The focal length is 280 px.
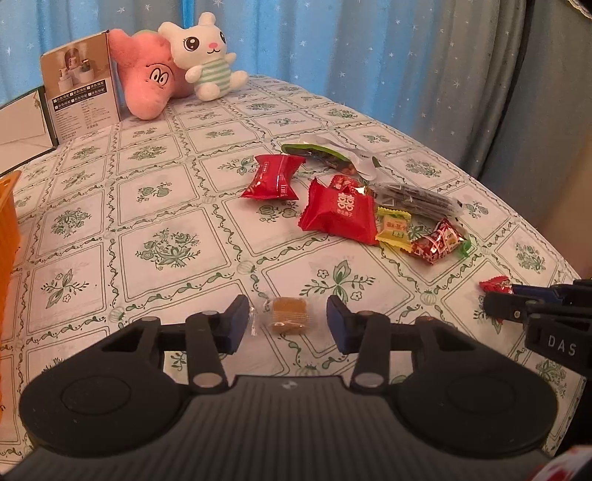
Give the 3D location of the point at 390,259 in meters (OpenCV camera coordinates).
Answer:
(0.081, 0.021, 0.209)

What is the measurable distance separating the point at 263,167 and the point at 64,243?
0.690ft

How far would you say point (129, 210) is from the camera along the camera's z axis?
0.238m

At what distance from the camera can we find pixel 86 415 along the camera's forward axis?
1.49 inches

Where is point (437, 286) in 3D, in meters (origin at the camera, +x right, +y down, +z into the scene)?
(0.115, 0.041, 0.188)

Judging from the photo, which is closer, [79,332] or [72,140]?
[79,332]

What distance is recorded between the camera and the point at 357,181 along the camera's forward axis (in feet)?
0.826

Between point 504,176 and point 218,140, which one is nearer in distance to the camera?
point 218,140

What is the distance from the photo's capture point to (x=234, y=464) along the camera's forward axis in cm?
3.5

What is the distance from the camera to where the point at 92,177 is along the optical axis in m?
0.274

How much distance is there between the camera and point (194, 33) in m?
0.380

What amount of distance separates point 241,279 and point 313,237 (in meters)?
0.069

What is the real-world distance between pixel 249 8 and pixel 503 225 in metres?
0.719

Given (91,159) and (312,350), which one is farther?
(91,159)

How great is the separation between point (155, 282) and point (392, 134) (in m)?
0.384

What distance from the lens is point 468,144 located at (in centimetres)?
96.7

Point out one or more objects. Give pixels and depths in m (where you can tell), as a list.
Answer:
- clear wrapper (289,315)
- green-flowered tablecloth (163,207): 0.241 m

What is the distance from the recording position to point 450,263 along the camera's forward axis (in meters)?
0.206
